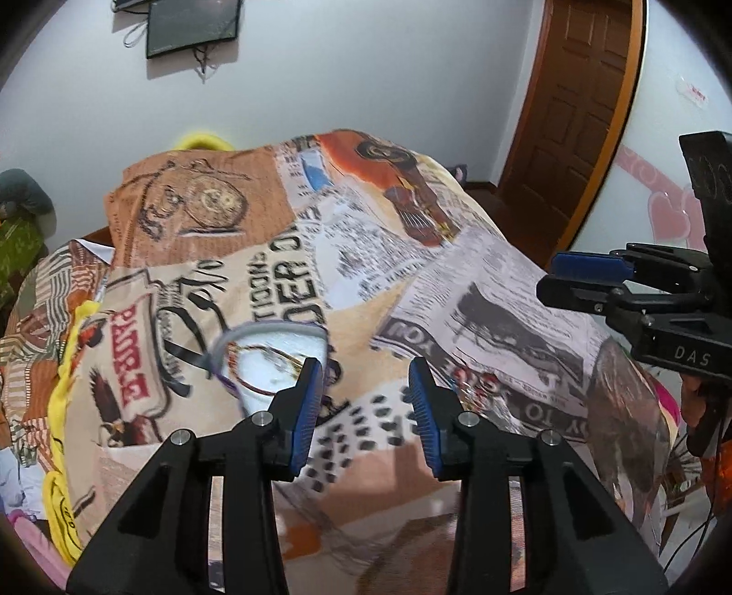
I wonder if the spot at pixel (340, 438) is further away from the camera than the spot at pixel (303, 218). Answer yes or no. no
Calculate the distance from the spot at pixel (569, 177) to the spot at pixel (268, 435). Give it in mm. Leave out the unit. 2072
please estimate depth for the spot at pixel (345, 103)
Give it in mm. Leave out the unit. 1186
nearer the camera? the spot at pixel (343, 178) or the spot at pixel (352, 94) spot at pixel (343, 178)
Let me know the depth of the spot at pixel (569, 177). Give it in mm. Leave out the unit. 1384
